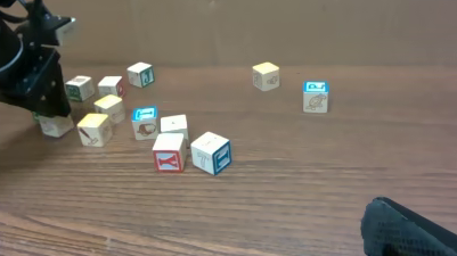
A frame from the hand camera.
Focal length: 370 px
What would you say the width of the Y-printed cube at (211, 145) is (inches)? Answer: 1.6 in
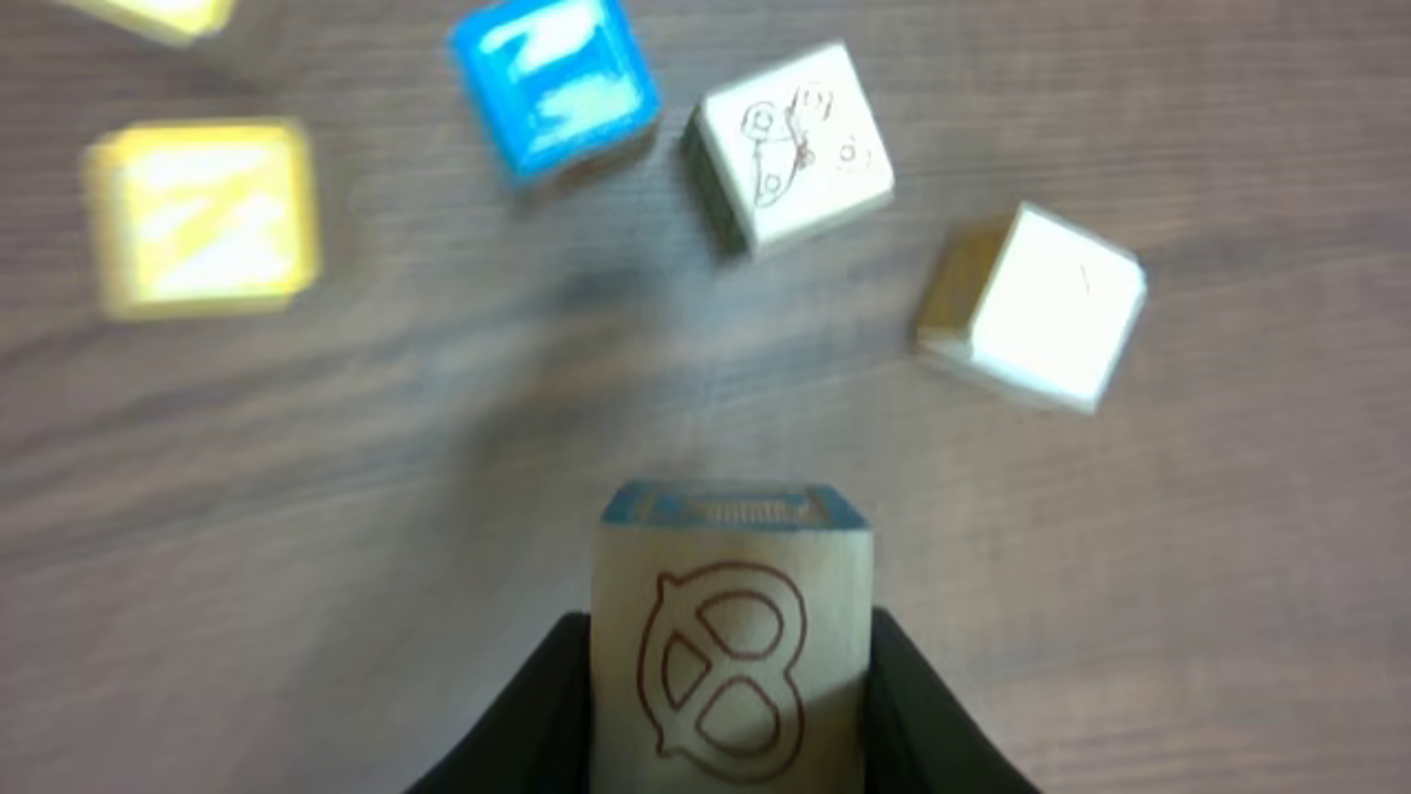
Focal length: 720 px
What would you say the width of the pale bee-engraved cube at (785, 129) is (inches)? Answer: 1.2 in
